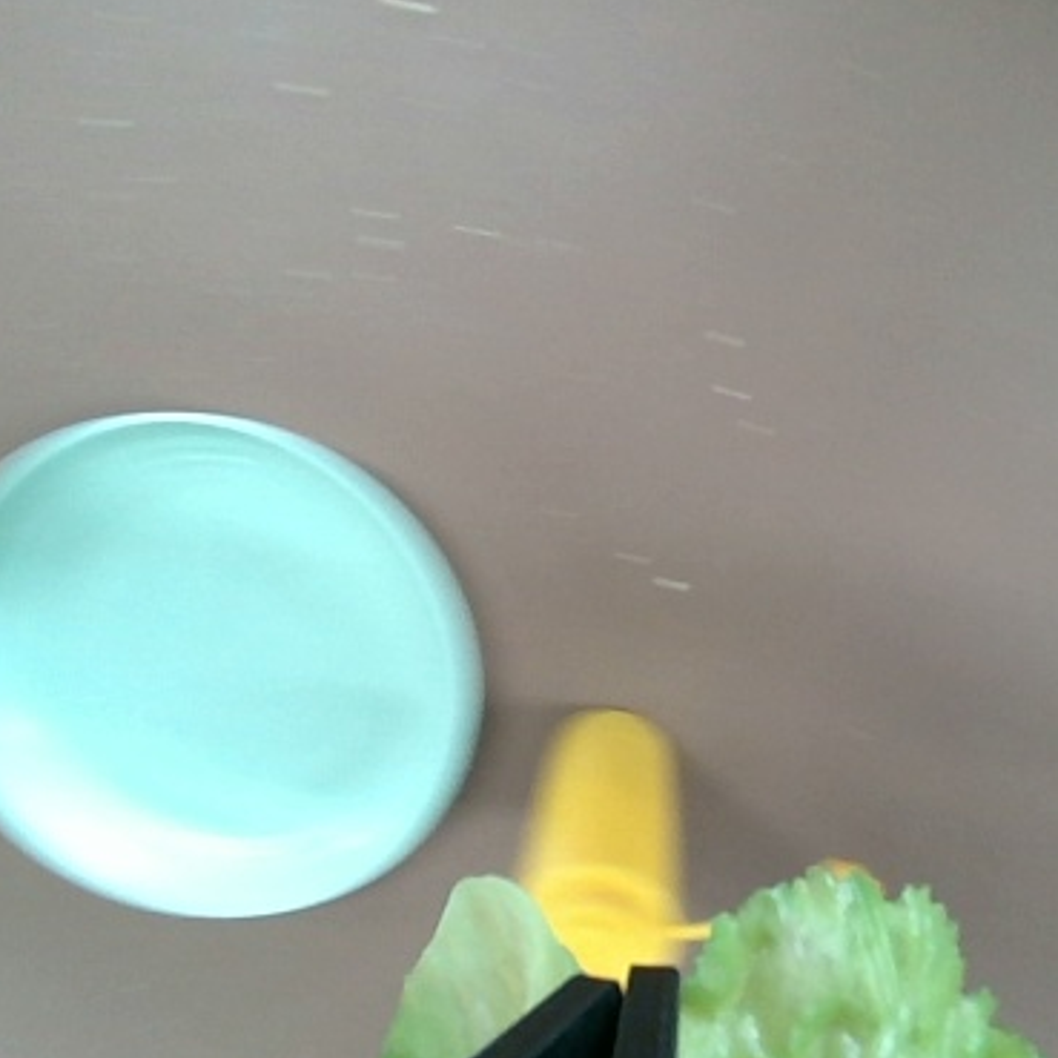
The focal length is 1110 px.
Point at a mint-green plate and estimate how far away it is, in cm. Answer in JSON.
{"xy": [199, 666], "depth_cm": 43.3}
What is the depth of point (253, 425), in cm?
38.7
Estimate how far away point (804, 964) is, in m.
0.179
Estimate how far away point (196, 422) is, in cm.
38.8
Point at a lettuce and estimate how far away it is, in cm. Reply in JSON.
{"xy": [824, 996], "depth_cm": 17.7}
